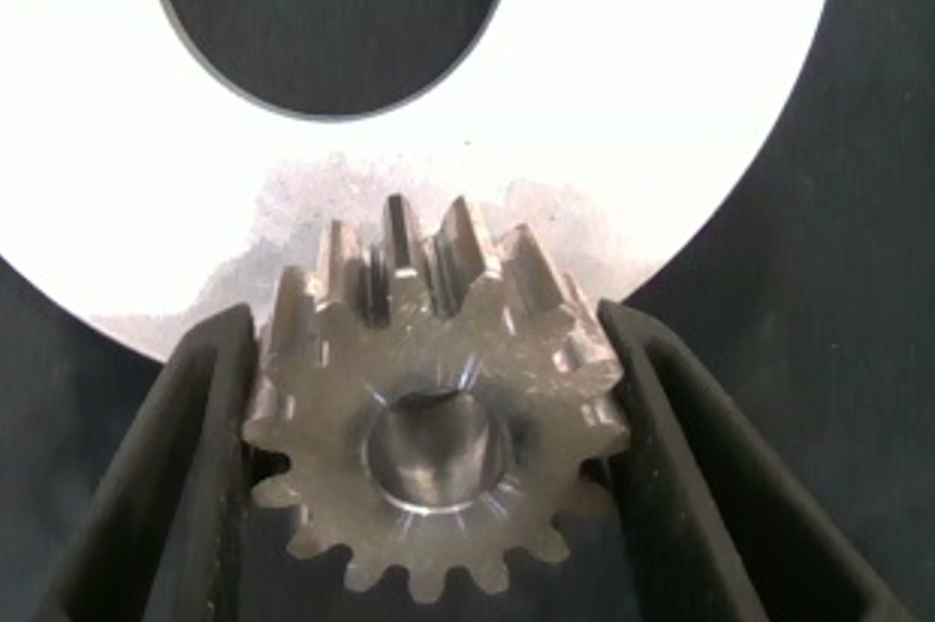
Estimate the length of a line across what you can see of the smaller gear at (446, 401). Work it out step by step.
True size ≈ 3.9 cm
Endpoints: (263, 365), (626, 438)
Size in the image = √((626 − 263)² + (438 − 365)²) = 370 px
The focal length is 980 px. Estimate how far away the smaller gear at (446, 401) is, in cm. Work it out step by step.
Depth = focal length × true size / size in the image = 980 × 3.9 / 370 = 10.3 cm
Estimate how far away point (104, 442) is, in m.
0.172
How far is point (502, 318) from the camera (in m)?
0.098
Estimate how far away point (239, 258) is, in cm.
15.0
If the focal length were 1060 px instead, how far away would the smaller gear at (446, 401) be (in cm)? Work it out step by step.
Depth = focal length × true size / size in the image = 1060 × 3.9 / 370 = 11.2 cm
